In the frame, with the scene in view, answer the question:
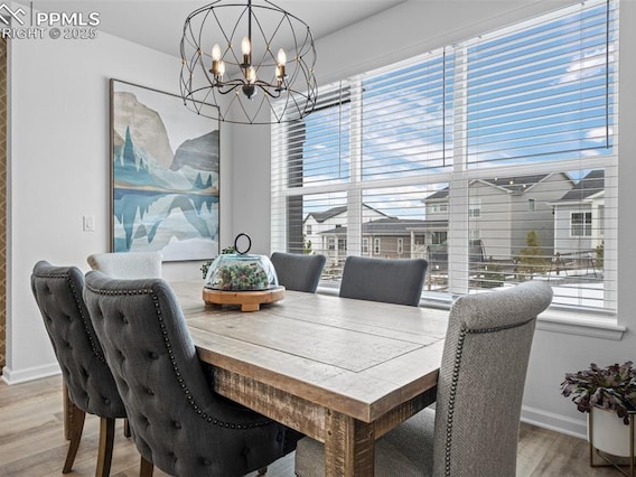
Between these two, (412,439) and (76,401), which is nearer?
(412,439)

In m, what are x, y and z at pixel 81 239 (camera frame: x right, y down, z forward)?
(-1.86, 0.00, 3.37)

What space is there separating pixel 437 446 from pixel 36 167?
3280 millimetres

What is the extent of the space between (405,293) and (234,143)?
285 centimetres

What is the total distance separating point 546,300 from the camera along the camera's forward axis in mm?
1199

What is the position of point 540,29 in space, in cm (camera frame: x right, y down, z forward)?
(127, -120, 246)

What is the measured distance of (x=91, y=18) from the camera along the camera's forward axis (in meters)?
3.24

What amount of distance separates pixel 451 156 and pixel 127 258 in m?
2.18

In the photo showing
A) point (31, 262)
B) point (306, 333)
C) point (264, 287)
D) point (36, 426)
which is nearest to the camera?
point (306, 333)

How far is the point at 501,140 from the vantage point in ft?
8.55

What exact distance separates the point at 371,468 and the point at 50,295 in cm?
133

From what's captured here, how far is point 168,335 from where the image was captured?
46.9 inches

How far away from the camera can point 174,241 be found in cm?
394

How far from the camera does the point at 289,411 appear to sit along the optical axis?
1.14 meters

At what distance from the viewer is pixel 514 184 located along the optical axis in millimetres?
2564

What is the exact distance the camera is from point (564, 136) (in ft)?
7.73

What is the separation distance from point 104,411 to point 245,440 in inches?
27.9

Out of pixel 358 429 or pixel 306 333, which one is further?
pixel 306 333

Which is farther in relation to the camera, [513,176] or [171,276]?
[171,276]

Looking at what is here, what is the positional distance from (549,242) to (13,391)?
3.53 meters

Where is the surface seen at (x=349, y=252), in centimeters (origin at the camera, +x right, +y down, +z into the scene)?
(26, 11, 347)

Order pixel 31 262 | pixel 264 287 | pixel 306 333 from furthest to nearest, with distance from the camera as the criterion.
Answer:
pixel 31 262 → pixel 264 287 → pixel 306 333

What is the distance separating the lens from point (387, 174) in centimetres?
319
